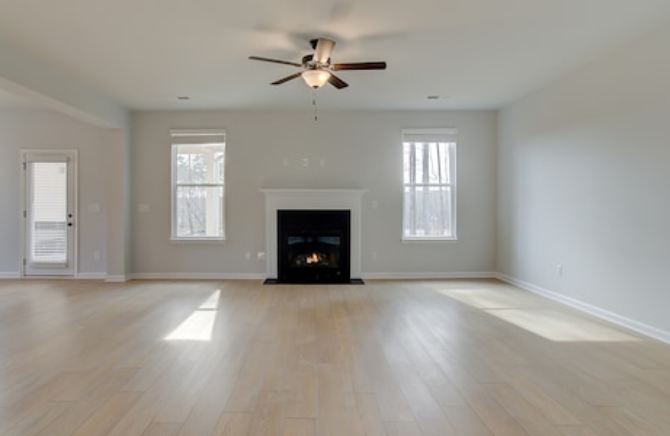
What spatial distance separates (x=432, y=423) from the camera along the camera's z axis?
7.57 ft

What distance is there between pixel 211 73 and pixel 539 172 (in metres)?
4.49

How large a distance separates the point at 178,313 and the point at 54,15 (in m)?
3.11

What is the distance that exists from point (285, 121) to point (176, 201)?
2245 mm

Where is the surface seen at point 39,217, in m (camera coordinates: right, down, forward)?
(-4.90, -0.01, 6.45)

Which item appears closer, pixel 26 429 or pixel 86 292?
pixel 26 429

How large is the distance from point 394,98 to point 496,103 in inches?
67.5

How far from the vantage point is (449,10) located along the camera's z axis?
10.8 feet

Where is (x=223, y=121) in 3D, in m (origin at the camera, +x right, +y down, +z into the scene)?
(-1.86, -1.60, 6.59)

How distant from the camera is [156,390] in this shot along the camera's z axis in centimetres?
261

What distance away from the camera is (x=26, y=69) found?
3.95 metres

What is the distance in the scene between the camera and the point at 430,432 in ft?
7.29

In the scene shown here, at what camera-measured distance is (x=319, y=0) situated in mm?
3047

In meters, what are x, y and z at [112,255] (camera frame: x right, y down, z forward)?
(-3.60, 0.59, 6.37)

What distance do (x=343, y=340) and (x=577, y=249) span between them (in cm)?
315

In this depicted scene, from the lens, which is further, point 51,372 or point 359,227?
point 359,227

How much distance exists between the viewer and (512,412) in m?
2.48

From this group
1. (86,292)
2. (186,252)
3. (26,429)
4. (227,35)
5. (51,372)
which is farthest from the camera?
(186,252)

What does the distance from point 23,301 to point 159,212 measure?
7.40ft

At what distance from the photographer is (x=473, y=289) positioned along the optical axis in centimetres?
603

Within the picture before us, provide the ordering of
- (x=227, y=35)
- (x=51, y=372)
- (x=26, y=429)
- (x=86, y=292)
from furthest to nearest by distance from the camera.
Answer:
(x=86, y=292), (x=227, y=35), (x=51, y=372), (x=26, y=429)

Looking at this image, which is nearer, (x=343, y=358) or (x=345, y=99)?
(x=343, y=358)

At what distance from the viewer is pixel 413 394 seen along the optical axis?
8.72 ft
